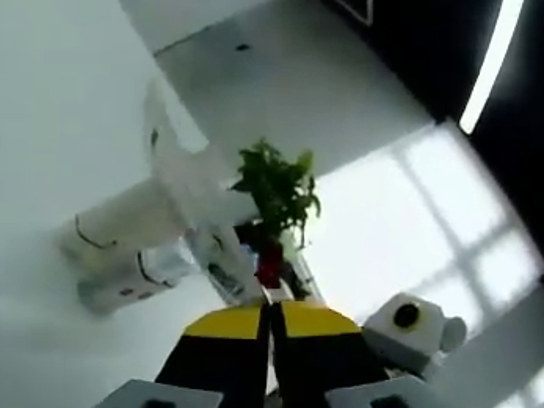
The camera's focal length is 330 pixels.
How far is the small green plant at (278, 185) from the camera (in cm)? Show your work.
Physical span ≈ 28.3 cm
Opposite edges: (268, 236), (285, 158)
Span in pixels = sqrt((285 - 268)^2 + (236 - 158)^2) = 80 px
Depth = focal length * physical span / span in pixels = 330 * 28.3 / 80 = 116.7 cm
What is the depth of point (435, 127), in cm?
264.9
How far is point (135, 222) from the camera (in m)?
0.281
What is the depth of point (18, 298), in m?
0.184
